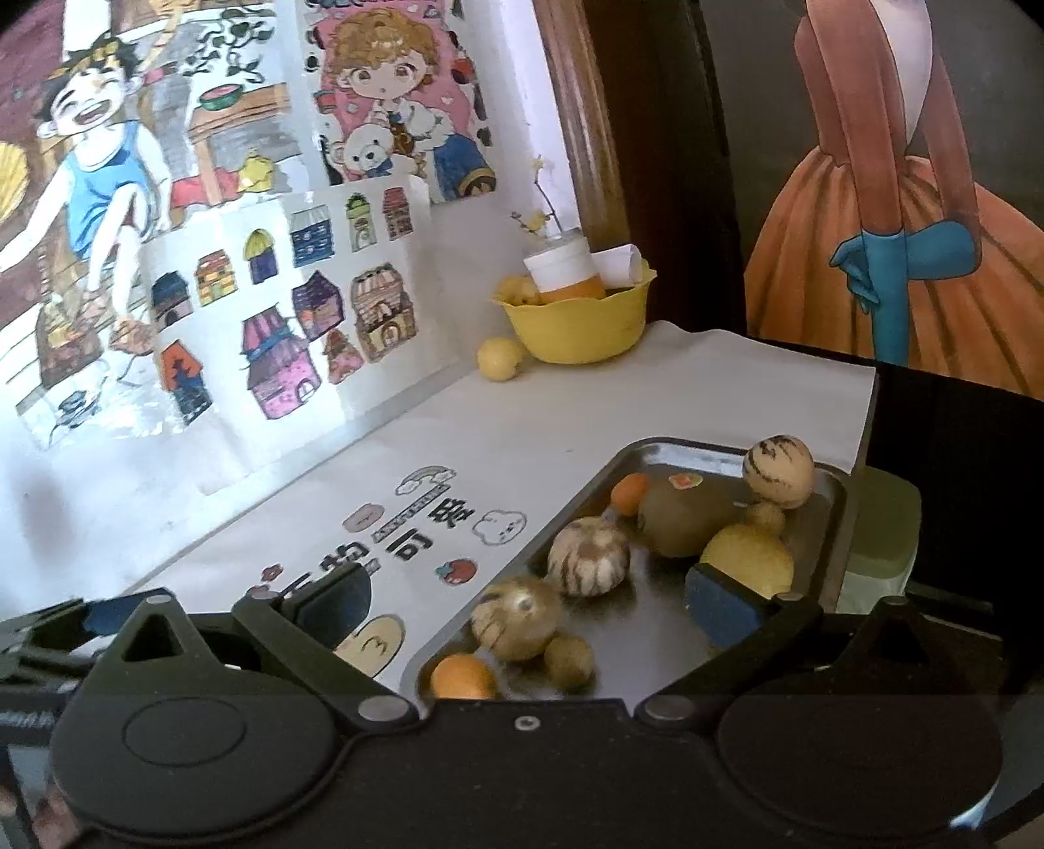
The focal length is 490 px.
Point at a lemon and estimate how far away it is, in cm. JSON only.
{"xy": [500, 358], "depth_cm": 59.5}
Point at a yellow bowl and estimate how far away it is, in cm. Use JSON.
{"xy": [578, 327], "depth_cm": 55.0}
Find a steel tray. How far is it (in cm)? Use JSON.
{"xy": [836, 516], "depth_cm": 28.8}
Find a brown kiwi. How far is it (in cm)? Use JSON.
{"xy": [686, 523], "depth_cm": 28.9}
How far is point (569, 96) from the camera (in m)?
0.545
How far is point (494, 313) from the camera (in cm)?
66.3
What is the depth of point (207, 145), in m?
0.329
